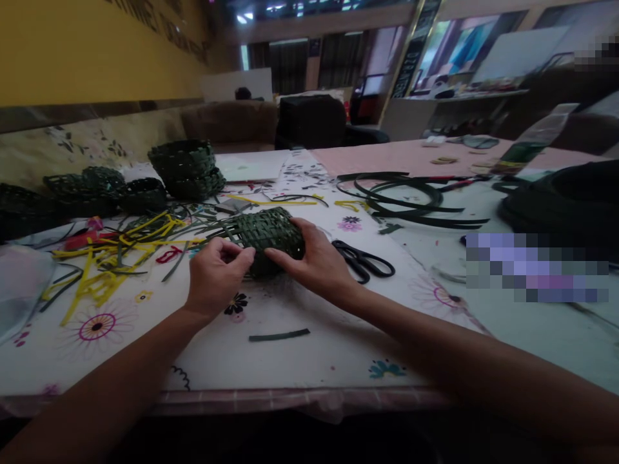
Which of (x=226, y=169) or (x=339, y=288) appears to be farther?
(x=226, y=169)

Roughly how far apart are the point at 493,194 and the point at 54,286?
109.8 cm

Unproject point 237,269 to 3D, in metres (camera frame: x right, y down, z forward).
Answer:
(-0.084, 0.060, 0.225)

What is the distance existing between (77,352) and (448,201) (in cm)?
88.5

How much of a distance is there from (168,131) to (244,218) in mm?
1700

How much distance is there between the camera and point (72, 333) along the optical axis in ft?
0.71

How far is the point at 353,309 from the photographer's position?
240 millimetres

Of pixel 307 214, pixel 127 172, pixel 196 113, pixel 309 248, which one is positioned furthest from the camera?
pixel 196 113

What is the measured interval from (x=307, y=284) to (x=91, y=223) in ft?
2.06

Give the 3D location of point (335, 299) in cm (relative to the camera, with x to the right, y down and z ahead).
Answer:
(2.7, 10.2, 24.3)

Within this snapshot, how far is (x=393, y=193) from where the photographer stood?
27.03 inches

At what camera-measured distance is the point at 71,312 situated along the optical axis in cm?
24.0

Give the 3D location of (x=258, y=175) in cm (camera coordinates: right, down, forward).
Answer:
(-19.5, -28.4, 74.9)

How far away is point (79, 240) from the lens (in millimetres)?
377

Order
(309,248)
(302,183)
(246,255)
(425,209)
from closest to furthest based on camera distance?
(246,255) < (309,248) < (425,209) < (302,183)

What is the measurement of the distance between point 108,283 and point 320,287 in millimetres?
394

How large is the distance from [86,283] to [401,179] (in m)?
0.92

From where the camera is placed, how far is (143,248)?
384mm

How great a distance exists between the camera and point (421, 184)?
74.1 cm

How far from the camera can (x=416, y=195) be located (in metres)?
0.69

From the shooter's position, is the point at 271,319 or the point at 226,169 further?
the point at 226,169

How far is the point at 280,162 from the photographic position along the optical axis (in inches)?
36.18
